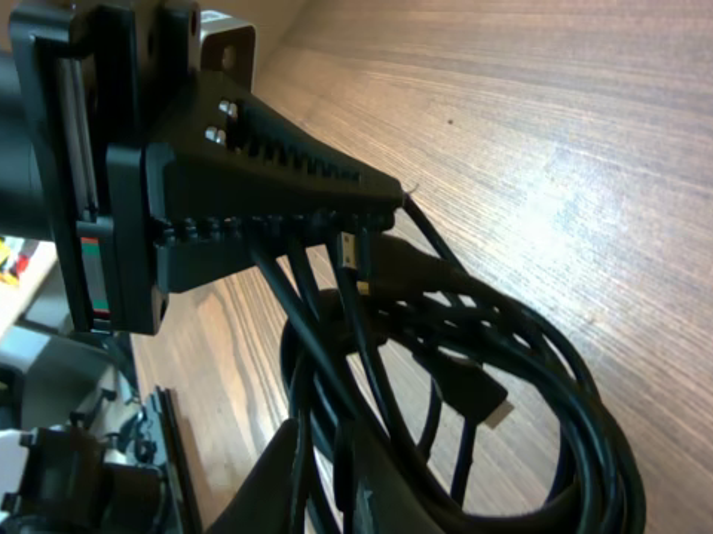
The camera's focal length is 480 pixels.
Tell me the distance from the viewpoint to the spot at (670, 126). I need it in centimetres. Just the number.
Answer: 31.6
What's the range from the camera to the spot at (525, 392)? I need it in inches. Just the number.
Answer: 12.0
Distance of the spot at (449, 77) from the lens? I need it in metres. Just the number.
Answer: 0.482
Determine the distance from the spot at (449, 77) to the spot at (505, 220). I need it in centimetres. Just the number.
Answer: 19.2
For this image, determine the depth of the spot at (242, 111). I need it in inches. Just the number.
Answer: 6.1
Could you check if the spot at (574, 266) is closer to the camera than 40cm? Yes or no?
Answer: yes
